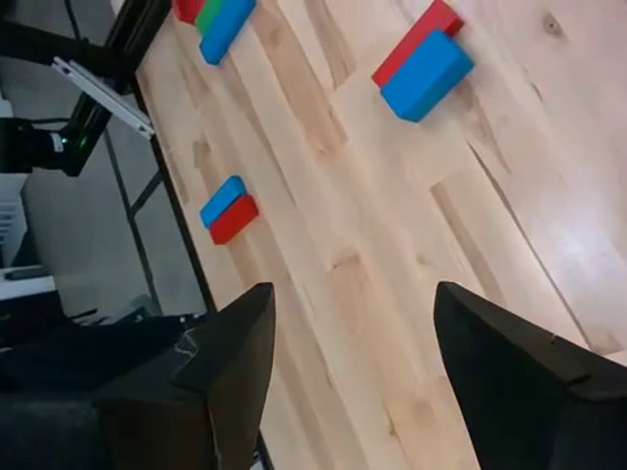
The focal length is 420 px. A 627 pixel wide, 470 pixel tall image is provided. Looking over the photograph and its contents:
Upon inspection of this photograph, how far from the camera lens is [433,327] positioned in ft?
1.11

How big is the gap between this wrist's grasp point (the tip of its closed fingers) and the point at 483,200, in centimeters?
22.8

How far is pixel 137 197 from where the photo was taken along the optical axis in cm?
242.4

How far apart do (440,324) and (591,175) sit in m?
0.22

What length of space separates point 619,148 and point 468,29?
0.439 ft

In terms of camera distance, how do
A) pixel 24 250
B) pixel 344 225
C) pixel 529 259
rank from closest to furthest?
1. pixel 529 259
2. pixel 344 225
3. pixel 24 250

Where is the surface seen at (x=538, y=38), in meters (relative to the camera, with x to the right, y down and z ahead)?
(0.149, -0.130, 0.273)

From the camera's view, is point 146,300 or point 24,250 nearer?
point 146,300

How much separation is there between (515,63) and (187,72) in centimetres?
41.3

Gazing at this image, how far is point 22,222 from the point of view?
4.05 meters

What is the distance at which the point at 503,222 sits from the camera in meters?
0.30

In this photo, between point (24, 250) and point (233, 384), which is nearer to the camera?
point (233, 384)

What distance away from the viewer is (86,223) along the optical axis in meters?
2.97

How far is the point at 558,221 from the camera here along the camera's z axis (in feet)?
0.89

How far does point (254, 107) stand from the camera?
0.47 metres

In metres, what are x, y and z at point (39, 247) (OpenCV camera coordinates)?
(-2.379, 0.108, 3.732)

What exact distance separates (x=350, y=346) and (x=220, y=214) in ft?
0.71

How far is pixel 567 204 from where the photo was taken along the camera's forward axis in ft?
0.88

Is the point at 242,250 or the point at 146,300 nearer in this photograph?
the point at 242,250

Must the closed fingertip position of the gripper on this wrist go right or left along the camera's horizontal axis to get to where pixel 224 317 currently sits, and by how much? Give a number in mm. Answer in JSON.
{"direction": "left", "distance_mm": 31}

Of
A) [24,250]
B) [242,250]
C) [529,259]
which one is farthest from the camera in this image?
[24,250]

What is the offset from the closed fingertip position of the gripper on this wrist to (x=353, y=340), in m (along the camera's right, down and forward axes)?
(0.024, 0.080, 0.284)

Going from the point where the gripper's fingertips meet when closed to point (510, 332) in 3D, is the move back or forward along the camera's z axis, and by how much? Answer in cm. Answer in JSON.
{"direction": "back", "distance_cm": 3.3}

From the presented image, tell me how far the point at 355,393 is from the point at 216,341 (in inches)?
13.81

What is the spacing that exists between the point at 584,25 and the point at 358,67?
173 millimetres

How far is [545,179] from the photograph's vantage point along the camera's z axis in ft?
0.91

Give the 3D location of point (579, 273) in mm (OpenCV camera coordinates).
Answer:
(170, 25, 266)
